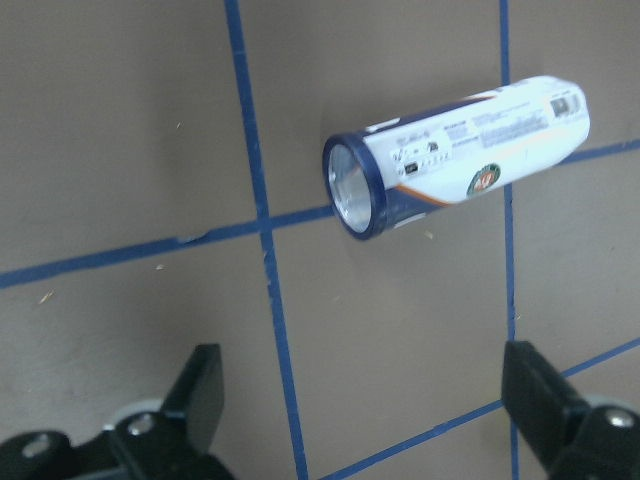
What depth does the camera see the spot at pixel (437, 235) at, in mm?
421

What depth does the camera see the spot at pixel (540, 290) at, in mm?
486

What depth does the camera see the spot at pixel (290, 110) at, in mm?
348

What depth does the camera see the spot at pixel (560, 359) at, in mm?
518

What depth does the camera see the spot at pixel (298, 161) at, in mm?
358

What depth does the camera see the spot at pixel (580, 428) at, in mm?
102

